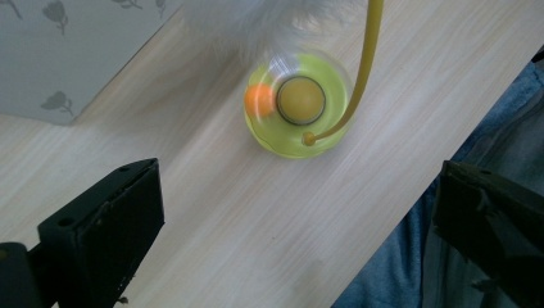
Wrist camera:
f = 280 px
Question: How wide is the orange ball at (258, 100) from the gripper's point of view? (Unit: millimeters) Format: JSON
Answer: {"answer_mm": 24}

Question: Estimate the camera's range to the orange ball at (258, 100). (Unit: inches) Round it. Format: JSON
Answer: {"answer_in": 8}

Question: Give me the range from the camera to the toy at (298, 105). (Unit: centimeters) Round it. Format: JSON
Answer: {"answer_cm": 21}

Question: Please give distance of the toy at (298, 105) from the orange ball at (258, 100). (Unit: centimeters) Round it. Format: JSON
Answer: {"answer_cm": 3}

